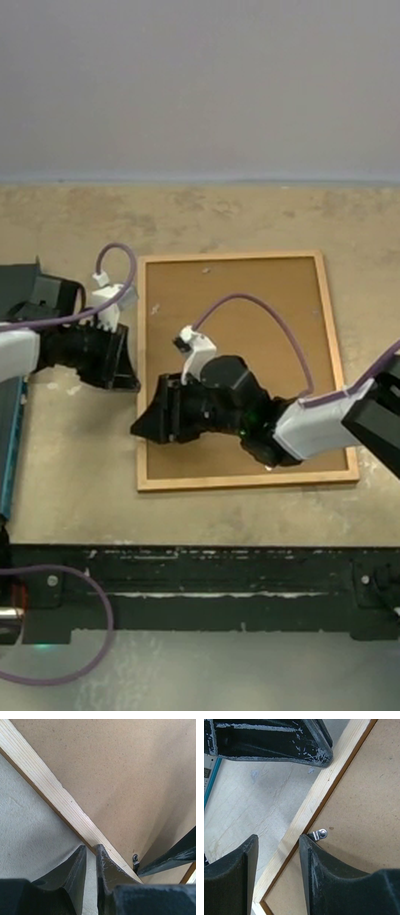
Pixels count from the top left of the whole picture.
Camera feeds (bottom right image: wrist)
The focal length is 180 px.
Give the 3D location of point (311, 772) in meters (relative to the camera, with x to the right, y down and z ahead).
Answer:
(0.009, -0.042, 0.169)

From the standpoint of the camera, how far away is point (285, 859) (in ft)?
0.535

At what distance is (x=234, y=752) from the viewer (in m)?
0.115

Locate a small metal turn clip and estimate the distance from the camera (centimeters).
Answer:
[318,834], 14.8 centimeters

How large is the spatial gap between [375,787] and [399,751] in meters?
0.025

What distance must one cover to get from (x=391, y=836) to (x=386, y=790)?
0.030m

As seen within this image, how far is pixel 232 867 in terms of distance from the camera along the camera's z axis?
7.6cm

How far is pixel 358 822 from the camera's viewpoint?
13.1cm

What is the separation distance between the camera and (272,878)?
0.571 ft

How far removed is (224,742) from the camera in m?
0.111

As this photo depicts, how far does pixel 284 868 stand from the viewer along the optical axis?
17.0cm

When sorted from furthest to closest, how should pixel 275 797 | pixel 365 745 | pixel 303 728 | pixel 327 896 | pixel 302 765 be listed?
pixel 275 797 → pixel 302 765 → pixel 365 745 → pixel 303 728 → pixel 327 896

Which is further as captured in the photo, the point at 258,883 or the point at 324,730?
the point at 258,883

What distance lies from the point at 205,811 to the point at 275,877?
0.208 m

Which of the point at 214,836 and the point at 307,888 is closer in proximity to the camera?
the point at 307,888

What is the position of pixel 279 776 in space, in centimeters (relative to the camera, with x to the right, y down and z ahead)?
(-2.5, -4.4, 19.3)

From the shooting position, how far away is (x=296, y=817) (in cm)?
15.7

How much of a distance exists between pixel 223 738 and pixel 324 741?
65 millimetres
